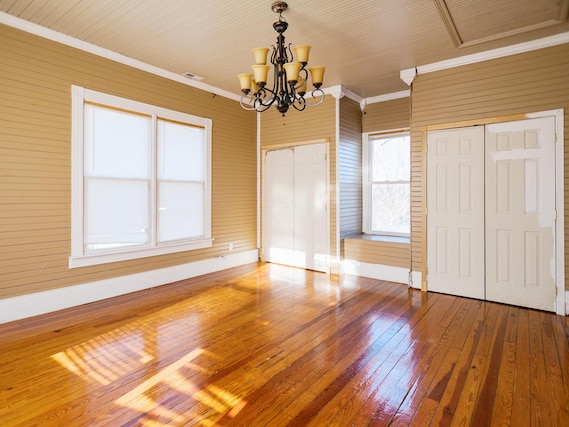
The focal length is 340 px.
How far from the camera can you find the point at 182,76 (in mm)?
5128

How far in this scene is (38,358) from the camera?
8.87 feet

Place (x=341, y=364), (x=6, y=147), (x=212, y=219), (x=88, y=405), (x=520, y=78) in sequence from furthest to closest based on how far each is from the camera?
1. (x=212, y=219)
2. (x=520, y=78)
3. (x=6, y=147)
4. (x=341, y=364)
5. (x=88, y=405)

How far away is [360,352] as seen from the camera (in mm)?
2945

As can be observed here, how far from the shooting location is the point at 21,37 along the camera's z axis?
349 cm

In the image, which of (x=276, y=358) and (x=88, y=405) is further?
(x=276, y=358)

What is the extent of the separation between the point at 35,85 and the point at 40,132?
1.66 feet

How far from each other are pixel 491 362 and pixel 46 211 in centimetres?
462

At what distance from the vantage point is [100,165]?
417 centimetres

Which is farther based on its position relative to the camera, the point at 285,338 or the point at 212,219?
the point at 212,219

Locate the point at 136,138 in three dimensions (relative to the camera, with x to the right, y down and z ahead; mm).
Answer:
(-2031, -1028, 4559)

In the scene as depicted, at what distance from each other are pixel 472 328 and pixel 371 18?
339 centimetres

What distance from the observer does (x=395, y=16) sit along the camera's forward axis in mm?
3556

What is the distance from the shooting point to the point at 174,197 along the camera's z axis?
16.7 ft

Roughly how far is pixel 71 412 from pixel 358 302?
126 inches

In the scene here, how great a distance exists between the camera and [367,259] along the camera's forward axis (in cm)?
558

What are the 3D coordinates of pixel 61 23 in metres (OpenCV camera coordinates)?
(-2.40, -2.04, 3.54)

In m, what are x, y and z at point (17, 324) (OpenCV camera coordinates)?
(-2.74, 1.14, 3.37)

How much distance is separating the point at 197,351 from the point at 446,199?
3756mm

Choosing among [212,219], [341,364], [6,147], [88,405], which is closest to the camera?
[88,405]

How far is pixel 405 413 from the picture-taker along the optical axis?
7.04 ft

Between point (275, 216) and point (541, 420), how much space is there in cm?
489

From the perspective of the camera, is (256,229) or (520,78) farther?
(256,229)
